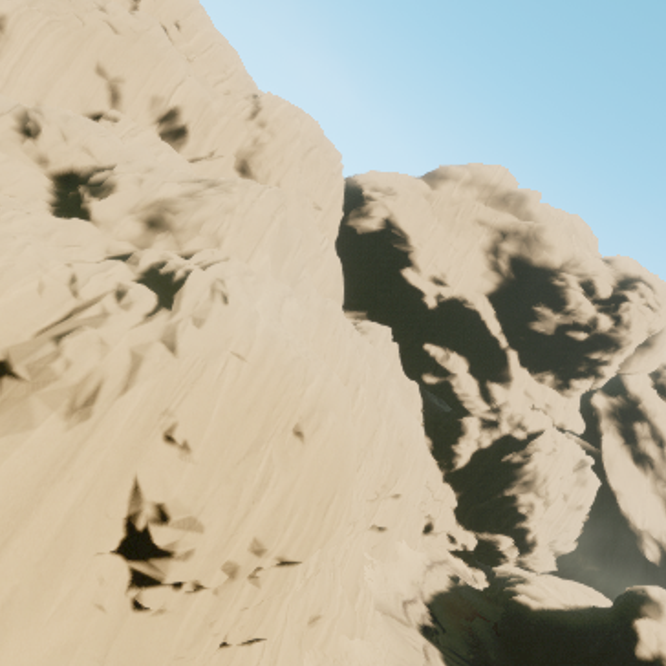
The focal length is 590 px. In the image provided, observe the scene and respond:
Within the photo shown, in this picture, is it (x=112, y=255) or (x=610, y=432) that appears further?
(x=610, y=432)

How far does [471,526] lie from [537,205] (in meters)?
40.5

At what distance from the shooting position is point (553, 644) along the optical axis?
37.4 meters

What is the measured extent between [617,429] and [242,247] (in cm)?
7181

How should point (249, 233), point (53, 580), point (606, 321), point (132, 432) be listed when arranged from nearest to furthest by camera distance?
point (53, 580) < point (132, 432) < point (249, 233) < point (606, 321)

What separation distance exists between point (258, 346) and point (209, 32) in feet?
140

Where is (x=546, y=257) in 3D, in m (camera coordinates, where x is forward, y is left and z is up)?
(69.19, -24.89, 8.64)

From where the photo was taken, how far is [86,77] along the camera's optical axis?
1442 inches

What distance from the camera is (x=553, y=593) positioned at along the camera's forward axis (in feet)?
137

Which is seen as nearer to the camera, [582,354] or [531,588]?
[531,588]

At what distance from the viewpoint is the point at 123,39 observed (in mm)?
37531

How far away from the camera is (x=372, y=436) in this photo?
3376 cm

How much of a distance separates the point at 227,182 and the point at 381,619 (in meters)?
24.9

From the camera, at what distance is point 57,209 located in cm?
2399

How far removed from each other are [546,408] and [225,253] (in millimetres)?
49771

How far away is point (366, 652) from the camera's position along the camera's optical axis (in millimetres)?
28928

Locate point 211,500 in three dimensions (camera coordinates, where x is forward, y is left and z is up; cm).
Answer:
(1450, 307, -426)

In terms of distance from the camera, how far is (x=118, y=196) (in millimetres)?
23744

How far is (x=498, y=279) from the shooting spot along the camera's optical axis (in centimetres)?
6885

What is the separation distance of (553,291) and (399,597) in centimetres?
4012

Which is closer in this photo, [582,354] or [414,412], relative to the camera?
[414,412]

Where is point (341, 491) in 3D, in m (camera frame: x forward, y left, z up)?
(17.95, -0.27, -4.97)

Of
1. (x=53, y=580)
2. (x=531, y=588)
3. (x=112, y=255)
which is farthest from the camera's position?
(x=531, y=588)
